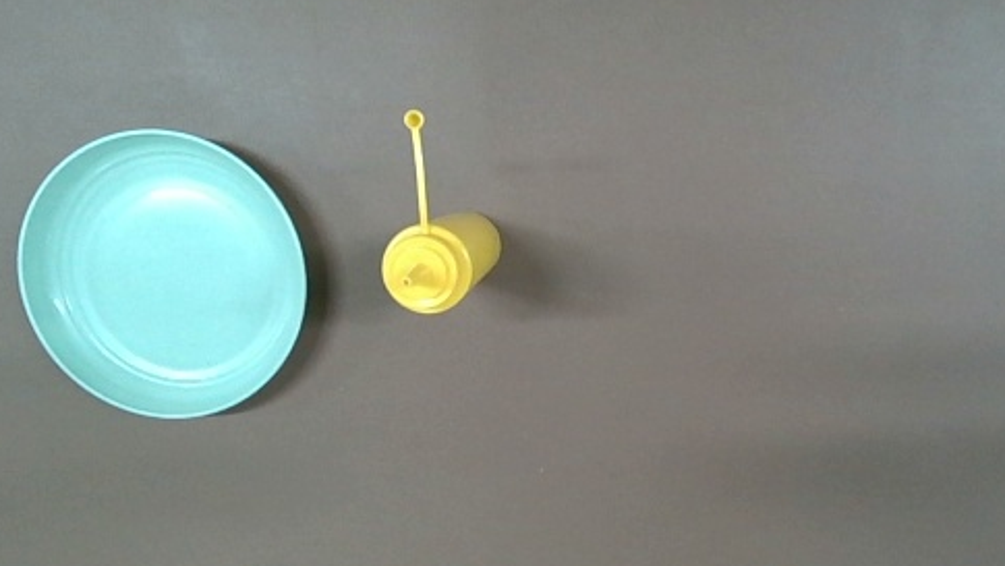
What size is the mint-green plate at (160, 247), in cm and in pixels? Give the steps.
True size ≈ 19.8 cm
Opposite edges: (162, 131), (162, 417)
Size in pixels = 417 − 131 = 286 px
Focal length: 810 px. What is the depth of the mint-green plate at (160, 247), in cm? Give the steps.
Distance from the camera = focal length × true size / size in pixels = 810 × 19.8 / 286 = 56.1 cm
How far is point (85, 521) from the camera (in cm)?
60.0
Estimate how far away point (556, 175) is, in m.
0.55
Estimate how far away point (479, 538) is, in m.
0.60
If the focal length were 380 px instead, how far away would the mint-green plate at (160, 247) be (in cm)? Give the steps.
Distance from the camera = focal length × true size / size in pixels = 380 × 19.8 / 286 = 26.3 cm
